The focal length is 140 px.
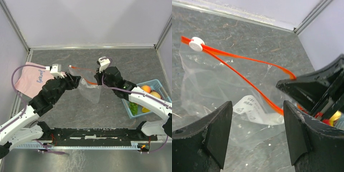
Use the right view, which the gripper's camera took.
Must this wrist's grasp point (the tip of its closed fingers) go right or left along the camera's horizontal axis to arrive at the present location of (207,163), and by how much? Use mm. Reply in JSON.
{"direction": "left", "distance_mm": 27}

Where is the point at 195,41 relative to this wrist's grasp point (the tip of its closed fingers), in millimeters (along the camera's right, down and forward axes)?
(-73, -71, 15)

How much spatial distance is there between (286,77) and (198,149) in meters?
0.599

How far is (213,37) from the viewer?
1.726 ft

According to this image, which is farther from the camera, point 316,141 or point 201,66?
point 201,66

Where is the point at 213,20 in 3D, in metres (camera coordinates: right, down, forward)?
(-0.179, -0.265, 0.565)

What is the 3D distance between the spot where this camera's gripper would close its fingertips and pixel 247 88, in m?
0.354

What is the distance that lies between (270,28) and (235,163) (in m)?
0.657

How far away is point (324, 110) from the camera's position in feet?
0.702

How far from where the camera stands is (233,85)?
1.554 feet

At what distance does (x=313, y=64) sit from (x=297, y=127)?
0.820 m

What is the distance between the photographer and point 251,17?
69.8 cm

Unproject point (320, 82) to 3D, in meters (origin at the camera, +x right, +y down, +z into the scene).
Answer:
(0.094, -0.006, 0.209)

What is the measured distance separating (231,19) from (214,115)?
2.021 feet

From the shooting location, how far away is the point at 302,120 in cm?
9.2

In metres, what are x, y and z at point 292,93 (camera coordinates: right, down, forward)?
(0.063, 0.014, 0.255)

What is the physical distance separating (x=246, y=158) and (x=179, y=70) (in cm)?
31.8

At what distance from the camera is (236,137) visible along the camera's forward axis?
40.4 cm

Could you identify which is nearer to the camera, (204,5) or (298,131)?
(298,131)

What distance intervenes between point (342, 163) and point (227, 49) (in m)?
0.532

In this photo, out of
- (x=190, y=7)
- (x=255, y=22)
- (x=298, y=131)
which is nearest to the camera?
(x=298, y=131)

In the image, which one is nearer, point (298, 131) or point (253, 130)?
point (298, 131)

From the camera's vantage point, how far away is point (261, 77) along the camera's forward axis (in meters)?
0.561

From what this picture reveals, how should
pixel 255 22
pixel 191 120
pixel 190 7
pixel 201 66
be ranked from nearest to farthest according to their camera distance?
1. pixel 191 120
2. pixel 201 66
3. pixel 190 7
4. pixel 255 22

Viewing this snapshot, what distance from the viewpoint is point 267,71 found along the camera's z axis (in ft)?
1.950

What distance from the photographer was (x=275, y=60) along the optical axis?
2.151 ft

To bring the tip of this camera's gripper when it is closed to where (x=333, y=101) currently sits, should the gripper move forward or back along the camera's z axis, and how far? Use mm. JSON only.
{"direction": "forward", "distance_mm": 52}
